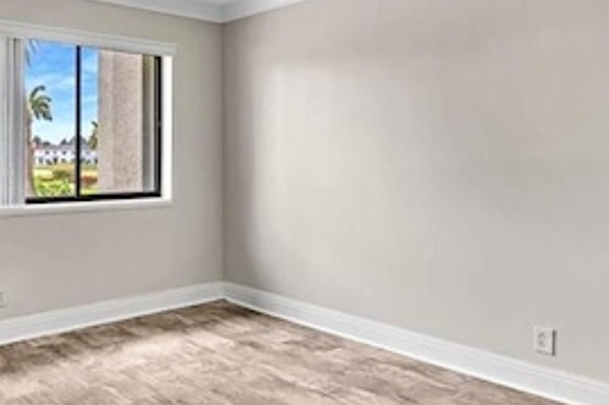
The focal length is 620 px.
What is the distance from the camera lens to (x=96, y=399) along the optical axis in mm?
3106

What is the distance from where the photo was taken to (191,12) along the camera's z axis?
4886 millimetres

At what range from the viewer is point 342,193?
14.8 feet

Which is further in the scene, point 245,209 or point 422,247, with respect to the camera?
point 245,209

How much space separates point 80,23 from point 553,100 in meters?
2.93

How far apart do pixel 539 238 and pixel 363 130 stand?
4.04ft

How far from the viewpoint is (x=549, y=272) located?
3705 mm

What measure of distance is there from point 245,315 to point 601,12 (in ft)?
9.70

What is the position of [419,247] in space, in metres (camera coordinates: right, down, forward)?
(0.64, 0.26, 4.16)

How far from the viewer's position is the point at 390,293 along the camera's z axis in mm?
4312

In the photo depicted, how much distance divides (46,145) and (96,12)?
105 centimetres

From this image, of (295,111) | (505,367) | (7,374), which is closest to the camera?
(7,374)

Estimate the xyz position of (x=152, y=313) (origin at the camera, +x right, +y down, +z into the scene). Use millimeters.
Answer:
(-1177, 850, 4727)

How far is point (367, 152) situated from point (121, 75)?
7.00 feet

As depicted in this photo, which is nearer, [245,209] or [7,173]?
[7,173]

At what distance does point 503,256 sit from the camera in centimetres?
384

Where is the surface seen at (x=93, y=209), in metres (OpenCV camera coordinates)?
(-1.51, 0.05, 4.29)

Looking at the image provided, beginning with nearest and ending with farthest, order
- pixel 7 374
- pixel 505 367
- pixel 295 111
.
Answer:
pixel 7 374 < pixel 505 367 < pixel 295 111

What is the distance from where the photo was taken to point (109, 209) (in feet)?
14.4

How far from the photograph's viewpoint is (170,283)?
493 centimetres

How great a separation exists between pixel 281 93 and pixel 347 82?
0.61m

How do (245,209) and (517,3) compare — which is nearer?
(517,3)

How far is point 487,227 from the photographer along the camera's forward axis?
389cm
